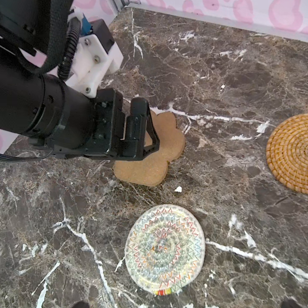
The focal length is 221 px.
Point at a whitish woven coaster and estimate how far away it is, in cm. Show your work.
Position in the image: (164, 249)
Opposite edges: (124, 249), (205, 249)
Size in pixels = 205 - 124 = 81 px
Real size ≈ 10.7 cm
Distance = focal length × real size / size in pixels = 221 × 10.7 / 81 = 29.2 cm
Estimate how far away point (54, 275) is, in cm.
31.7
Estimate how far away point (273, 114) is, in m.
0.311
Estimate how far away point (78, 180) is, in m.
0.366
